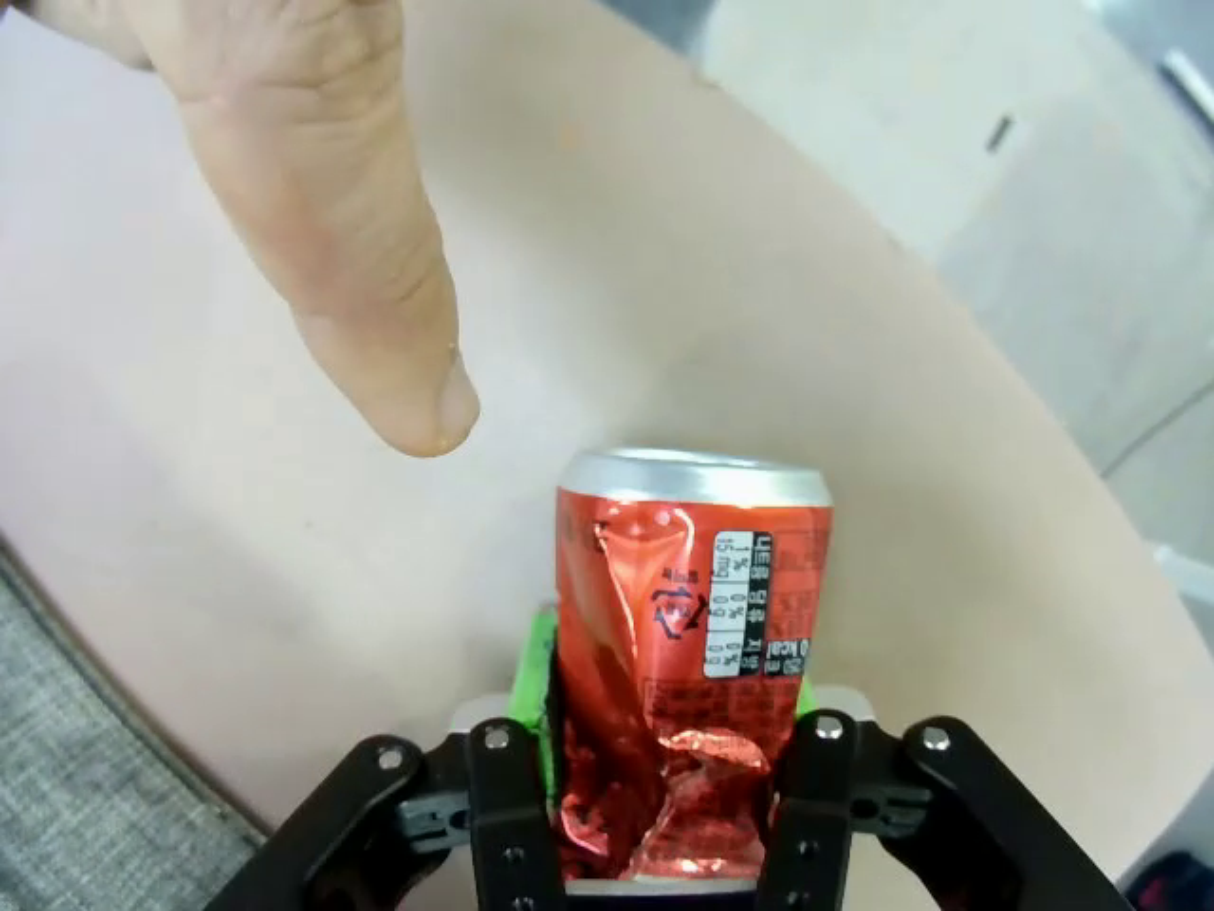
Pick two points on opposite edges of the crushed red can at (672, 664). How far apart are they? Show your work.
Actual span ≈ 4.0 cm
Endpoints: (559, 661), (805, 669)
Span in the image = √((805 − 559)² + (669 − 661)²) = 246 px
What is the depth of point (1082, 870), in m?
0.065
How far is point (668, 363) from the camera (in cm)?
15.1
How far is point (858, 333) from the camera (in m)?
0.148
